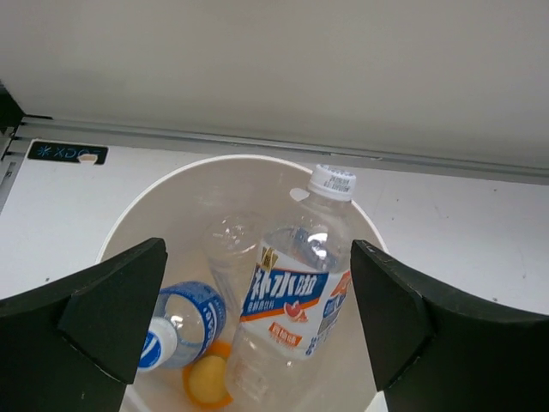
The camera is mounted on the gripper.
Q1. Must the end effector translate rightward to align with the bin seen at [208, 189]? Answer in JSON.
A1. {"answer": false}

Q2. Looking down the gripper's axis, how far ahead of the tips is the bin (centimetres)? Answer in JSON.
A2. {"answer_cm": 9.3}

